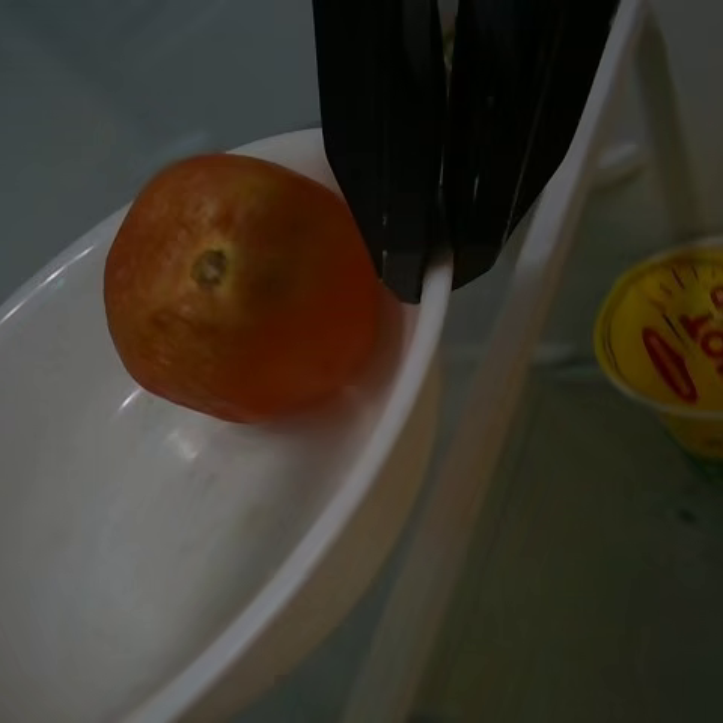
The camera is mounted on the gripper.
[request] Looking at the onion near (238, 286), how wide is it?
(A) 0.039 m
(B) 0.063 m
(C) 0.024 m
(D) 0.015 m
[reply] B
